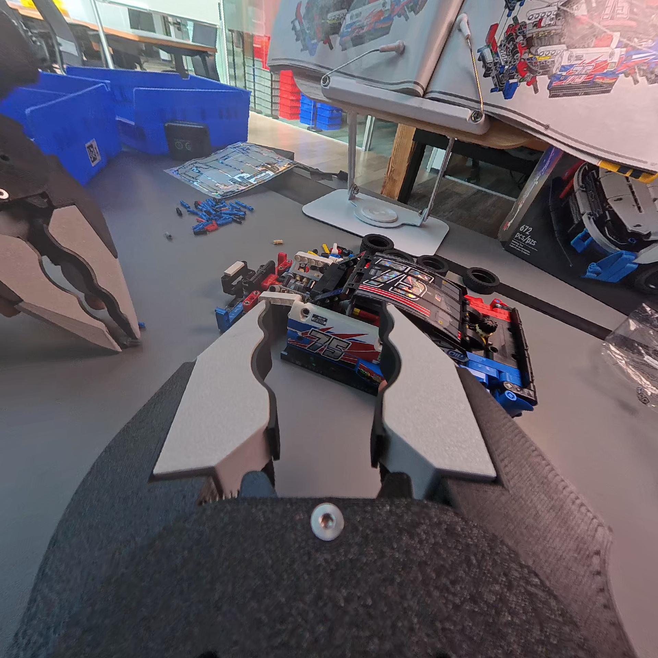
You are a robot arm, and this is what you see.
Query: Can you estimate how far the plastic bag near x=637, y=356 is from the grey table near x=106, y=391?
Result: 19.0 inches
Query: If you measured from the camera, how much farther would the sticker sheet near x=231, y=172 be than the stand near x=391, y=103?
Result: 7.1 inches
Query: For the set box near x=587, y=228 and the plastic bag near x=637, y=356, whose distance to the camera is larger?
Result: the set box
